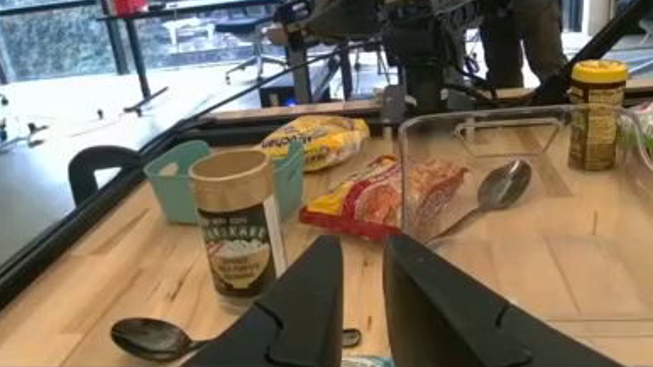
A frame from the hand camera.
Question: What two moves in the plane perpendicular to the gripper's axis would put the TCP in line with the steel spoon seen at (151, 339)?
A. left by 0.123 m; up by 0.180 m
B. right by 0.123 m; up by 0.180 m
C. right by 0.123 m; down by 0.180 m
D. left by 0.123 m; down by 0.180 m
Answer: D. left by 0.123 m; down by 0.180 m

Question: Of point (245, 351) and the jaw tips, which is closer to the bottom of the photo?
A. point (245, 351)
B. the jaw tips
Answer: A. point (245, 351)

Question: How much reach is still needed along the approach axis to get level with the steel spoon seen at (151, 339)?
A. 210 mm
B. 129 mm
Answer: A. 210 mm

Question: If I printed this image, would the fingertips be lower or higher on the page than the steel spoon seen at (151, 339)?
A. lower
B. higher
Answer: B. higher

